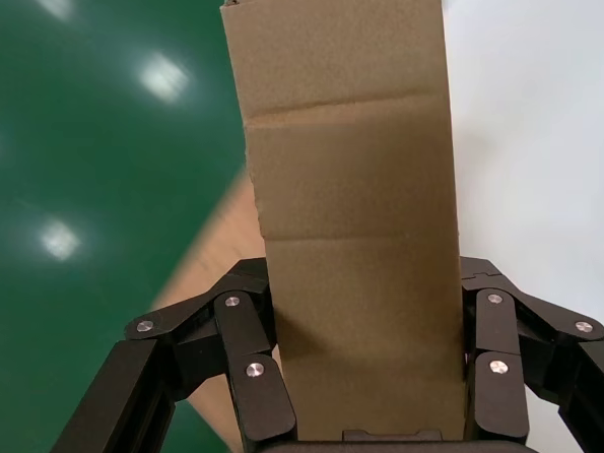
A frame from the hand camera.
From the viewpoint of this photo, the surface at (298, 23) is 11 cm away.
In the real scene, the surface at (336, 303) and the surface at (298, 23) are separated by 8 cm, point to point.
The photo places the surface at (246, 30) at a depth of 11 cm.
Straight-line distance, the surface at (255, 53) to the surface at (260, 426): 9 cm.
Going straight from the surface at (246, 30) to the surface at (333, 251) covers 6 cm.
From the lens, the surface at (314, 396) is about 14 cm away.
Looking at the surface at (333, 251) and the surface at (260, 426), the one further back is the surface at (333, 251).
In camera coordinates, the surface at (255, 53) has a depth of 12 cm.
